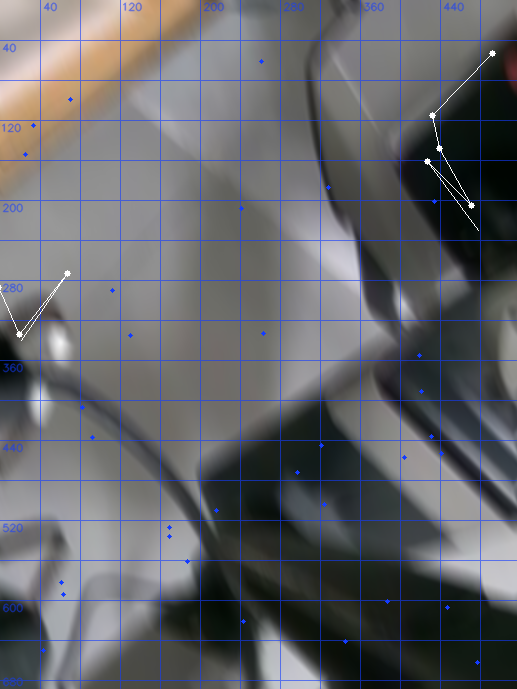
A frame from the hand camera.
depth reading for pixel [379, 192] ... 76.9 cm
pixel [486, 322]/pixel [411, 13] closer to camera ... Pixel [486, 322]
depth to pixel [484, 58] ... 74.2 cm
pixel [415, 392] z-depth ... 60.0 cm
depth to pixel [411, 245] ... 78.8 cm
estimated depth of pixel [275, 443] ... 75.5 cm
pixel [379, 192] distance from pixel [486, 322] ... 25.7 cm
